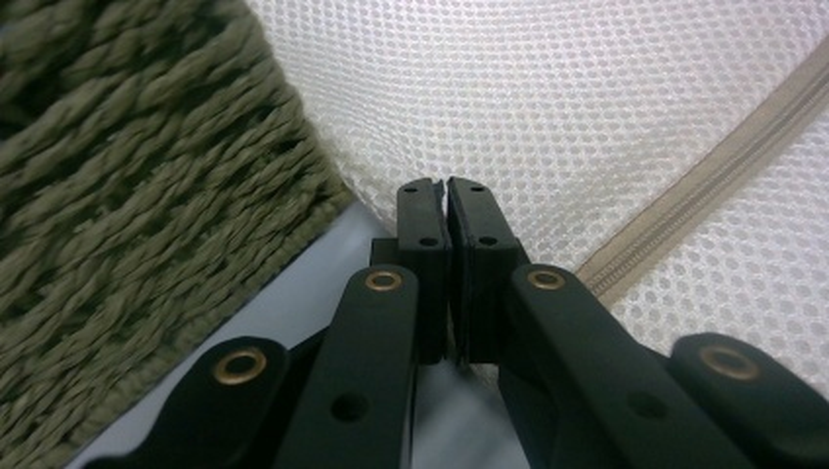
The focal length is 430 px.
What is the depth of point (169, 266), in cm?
8.9
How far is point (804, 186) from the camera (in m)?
0.109
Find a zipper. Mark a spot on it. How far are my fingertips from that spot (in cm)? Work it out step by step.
Where the fingertips would meet: at (433, 216), depth: about 10.8 cm
Zipper: at (704, 167), depth: about 11.6 cm
Ahead = object depth - fingertip depth = 11.6 - 10.8 = 0.8 cm
Right of the fingertips: about 7.5 cm
Down from the fingertips: about -1.4 cm
Straight-line distance = sqrt(ahead^2 + right^2 + down^2) = sqrt(0.8^2 + 7.5^2 + (-1.4)^2) = 7.7 cm
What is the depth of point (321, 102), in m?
0.140
